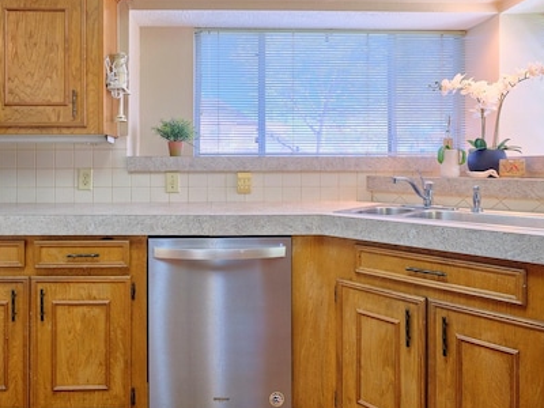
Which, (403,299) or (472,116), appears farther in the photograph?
(472,116)

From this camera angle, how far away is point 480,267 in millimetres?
1537

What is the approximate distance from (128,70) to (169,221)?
956 millimetres

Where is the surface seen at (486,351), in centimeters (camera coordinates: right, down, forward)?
(67, 46, 155)

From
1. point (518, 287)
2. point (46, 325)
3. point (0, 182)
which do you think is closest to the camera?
point (518, 287)

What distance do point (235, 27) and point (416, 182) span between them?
53.8 inches

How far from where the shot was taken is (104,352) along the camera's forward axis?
1.82 metres

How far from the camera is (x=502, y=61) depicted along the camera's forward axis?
2.54 metres

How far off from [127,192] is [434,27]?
206cm

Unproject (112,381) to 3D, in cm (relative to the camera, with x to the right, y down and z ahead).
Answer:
(-66, 72, 184)

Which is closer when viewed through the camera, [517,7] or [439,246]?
[439,246]

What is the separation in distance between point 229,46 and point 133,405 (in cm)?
197

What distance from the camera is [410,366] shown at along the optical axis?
1710 mm

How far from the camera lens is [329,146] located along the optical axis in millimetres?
2777

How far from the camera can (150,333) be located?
184 centimetres

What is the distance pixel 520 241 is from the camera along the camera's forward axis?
1436 millimetres

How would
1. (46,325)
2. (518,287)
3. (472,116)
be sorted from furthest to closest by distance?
(472,116), (46,325), (518,287)

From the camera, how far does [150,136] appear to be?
260 centimetres

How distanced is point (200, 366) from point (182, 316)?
217 mm

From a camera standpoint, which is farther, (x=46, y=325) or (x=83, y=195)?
(x=83, y=195)

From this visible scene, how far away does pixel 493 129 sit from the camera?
2603 millimetres

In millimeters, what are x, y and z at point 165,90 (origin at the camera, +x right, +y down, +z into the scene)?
(-644, -684, 2593)

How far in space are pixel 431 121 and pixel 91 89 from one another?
6.57 feet
